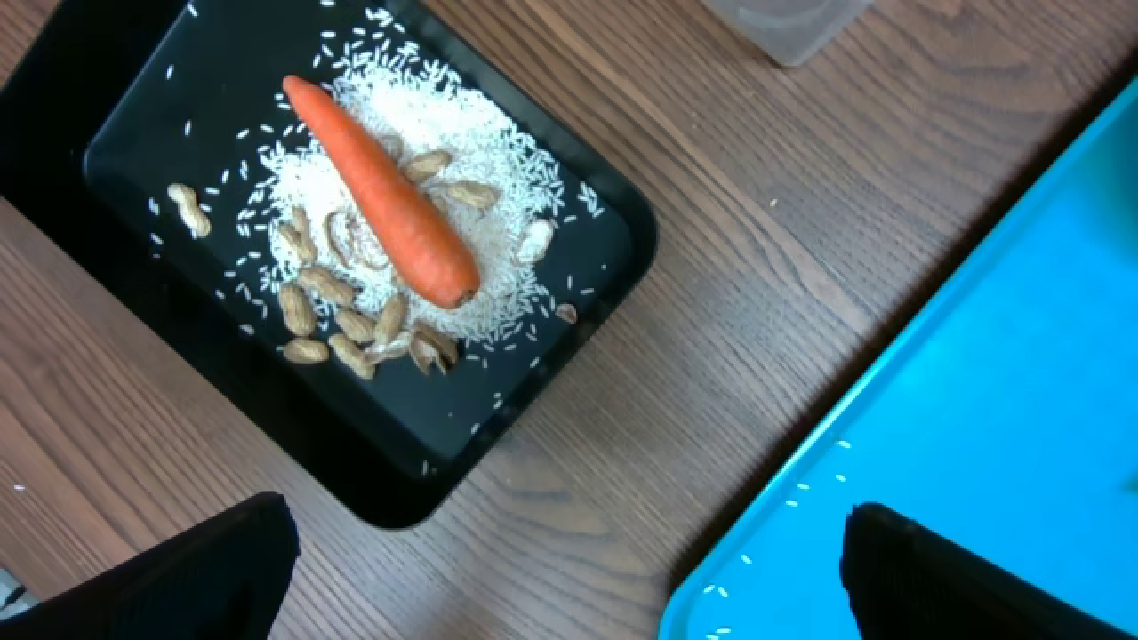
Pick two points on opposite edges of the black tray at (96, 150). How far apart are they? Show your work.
Physical size ≈ 18.8 cm
Edge pixels: (171, 342), (449, 33)
Size in the image = √((449 - 171)² + (342 - 33)²) = 416 px
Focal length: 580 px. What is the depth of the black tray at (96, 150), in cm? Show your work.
Depth = focal length × physical size / size in the image = 580 × 18.8 / 416 = 26.2 cm
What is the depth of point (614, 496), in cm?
28.1
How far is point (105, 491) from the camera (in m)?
0.308
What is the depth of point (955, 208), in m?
0.253
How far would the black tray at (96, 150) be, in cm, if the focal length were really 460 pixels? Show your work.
Depth = focal length × physical size / size in the image = 460 × 18.8 / 416 = 20.8 cm
